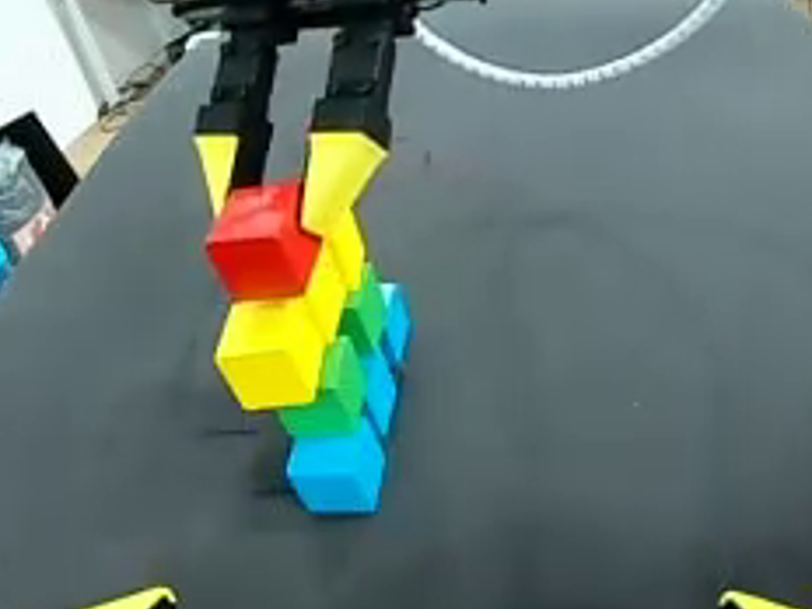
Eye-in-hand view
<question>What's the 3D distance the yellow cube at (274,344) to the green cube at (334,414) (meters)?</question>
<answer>0.044</answer>
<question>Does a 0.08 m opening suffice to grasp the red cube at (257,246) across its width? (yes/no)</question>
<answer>Yes</answer>
